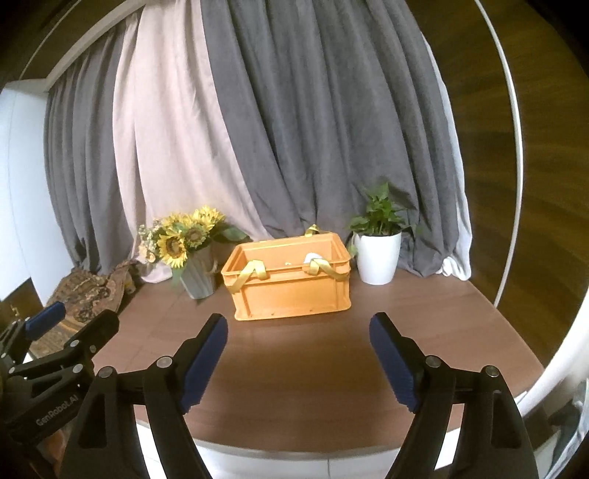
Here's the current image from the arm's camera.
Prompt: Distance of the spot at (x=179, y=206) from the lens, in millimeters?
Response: 666 millimeters.

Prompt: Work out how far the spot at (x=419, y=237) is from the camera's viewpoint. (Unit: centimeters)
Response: Around 62.9 centimeters.

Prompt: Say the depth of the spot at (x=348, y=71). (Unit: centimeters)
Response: That's 49.8 centimeters.

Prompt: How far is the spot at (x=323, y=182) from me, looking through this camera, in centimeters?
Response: 62.1 centimeters, roughly.

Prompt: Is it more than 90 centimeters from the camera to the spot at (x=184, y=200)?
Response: No

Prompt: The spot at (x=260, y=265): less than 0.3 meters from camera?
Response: No

